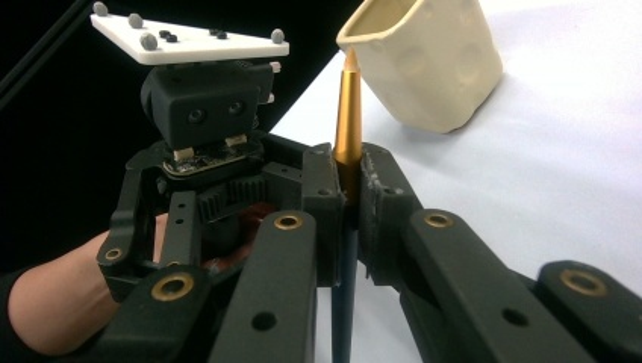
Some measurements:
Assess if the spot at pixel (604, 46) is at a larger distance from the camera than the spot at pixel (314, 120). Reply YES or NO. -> NO
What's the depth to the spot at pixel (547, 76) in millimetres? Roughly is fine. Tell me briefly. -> 246 mm.
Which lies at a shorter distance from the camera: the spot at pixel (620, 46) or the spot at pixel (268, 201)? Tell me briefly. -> The spot at pixel (268, 201), I think.
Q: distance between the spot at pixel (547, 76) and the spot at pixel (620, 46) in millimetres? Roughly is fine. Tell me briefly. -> Approximately 42 mm.
